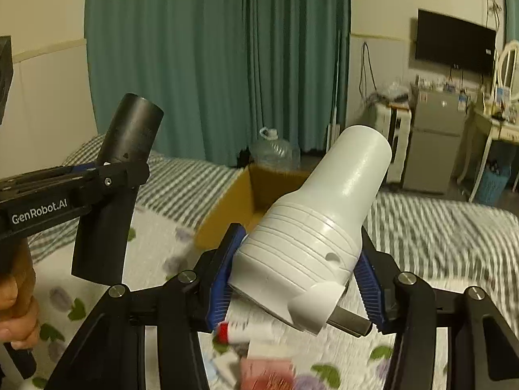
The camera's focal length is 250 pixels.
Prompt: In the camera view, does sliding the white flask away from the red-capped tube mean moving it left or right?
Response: Right

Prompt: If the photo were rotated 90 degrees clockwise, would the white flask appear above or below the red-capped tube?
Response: Below

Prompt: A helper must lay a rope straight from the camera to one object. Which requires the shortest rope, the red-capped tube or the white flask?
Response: The white flask

